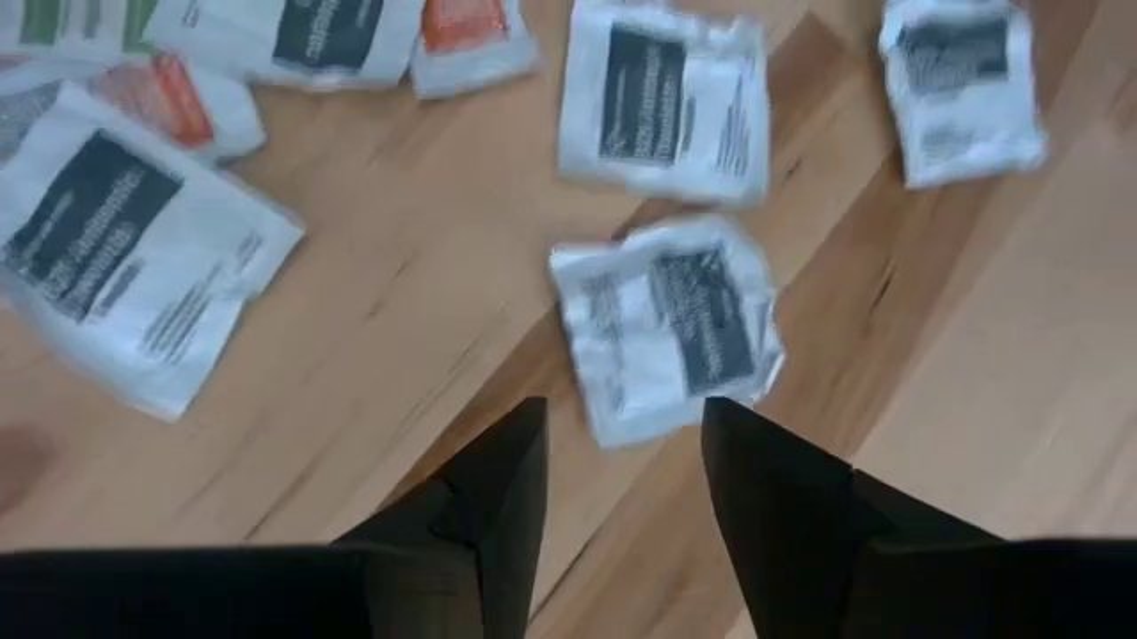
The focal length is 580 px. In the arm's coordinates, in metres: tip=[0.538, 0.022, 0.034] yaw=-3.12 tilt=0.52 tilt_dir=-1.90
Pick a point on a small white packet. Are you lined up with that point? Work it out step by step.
Small white packet: pixel (668, 293)
Where the gripper would land: (593, 411)
Offset right in the image ≈ 0.019 m
Offset up in the image ≈ 0.030 m
Image right, in the arm's axes = (cos(yaw), sin(yaw)) = (cos(-3.12), sin(-3.12)) = (-1.000, -0.022)
Image up, in the arm's axes = (-sin(yaw), cos(yaw)) = (0.022, -1.000)
Move = offset right × image right + offset up × image up = 0.019 × (-1.000, -0.022) + 0.030 × (0.022, -1.000) = (-0.018, -0.030) m
New position = tip + move = (0.538, 0.022) + (-0.018, -0.030) = (0.520, -0.008) m
Distance to move = √((-0.018)² + (-0.030)²) = 0.035 m
Lined up (within 0.02 m)? 0.035 ≥ 0.02, so no
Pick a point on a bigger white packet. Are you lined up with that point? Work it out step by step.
Bigger white packet: pixel (144, 242)
Where the gripper would land: (593, 411)
Offset right in the image ≈ -0.102 m
Offset up in the image ≈ 0.036 m
Image right, in the arm's axes = (cos(yaw), sin(yaw)) = (cos(-3.12), sin(-3.12)) = (-1.000, -0.022)
Image up, in the arm's axes = (-sin(yaw), cos(yaw)) = (0.022, -1.000)
Move = offset right × image right + offset up × image up = -0.102 × (-1.000, -0.022) + 0.036 × (0.022, -1.000) = (0.103, -0.034) m
New position = tip + move = (0.538, 0.022) + (0.103, -0.034) = (0.641, -0.012) m
Distance to move = √(0.103² + (-0.034)²) = 0.108 m
Lined up (within 0.02 m)? 0.108 ≥ 0.02, so no
